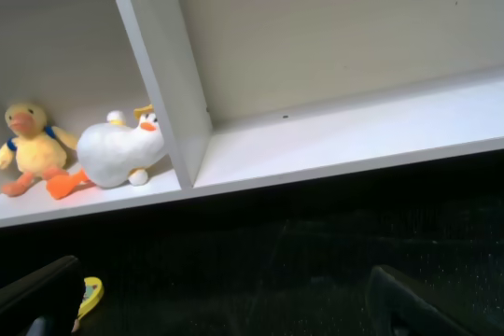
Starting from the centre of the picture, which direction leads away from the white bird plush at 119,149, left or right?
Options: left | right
right
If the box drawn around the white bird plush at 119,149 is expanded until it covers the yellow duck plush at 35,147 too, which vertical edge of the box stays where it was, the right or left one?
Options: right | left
right
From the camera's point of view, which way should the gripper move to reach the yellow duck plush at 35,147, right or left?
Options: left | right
left
